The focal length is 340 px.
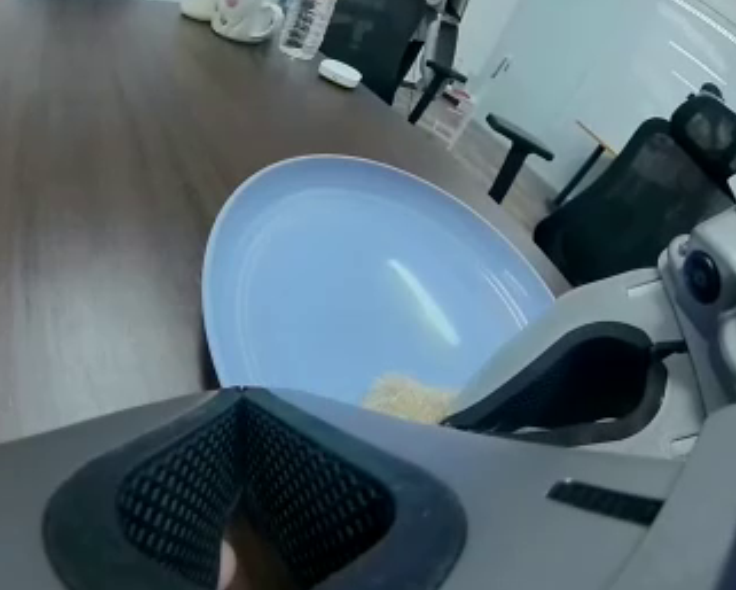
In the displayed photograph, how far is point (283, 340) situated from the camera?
0.568 feet

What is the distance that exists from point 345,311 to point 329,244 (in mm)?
49

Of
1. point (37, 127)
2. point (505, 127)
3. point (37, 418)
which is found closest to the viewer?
point (37, 418)

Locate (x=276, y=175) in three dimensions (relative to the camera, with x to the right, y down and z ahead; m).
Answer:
(-0.054, -0.074, 0.203)

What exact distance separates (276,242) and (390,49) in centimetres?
176.3

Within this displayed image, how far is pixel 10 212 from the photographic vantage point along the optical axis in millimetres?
121

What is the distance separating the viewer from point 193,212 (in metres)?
0.194

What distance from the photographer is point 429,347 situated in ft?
0.757

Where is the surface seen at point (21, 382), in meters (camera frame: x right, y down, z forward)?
(-0.134, 0.045, 0.096)

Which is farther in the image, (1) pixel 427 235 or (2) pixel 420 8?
(2) pixel 420 8

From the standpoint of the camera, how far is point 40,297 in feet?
0.378

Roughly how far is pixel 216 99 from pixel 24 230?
23.7cm

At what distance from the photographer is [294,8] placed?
0.411 meters

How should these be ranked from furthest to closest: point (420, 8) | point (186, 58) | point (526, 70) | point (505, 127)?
1. point (526, 70)
2. point (420, 8)
3. point (505, 127)
4. point (186, 58)

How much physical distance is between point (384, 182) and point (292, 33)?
36.7 centimetres

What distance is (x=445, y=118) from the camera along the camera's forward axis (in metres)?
3.354

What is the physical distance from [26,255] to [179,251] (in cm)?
8.6

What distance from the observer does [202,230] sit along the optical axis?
0.623 ft

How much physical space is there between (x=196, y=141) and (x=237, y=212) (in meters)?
0.121

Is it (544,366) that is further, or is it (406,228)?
(406,228)

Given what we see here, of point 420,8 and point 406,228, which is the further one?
point 420,8

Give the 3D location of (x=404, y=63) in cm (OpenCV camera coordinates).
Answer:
(25.8, -114.9, 159.5)

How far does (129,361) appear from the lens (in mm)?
130
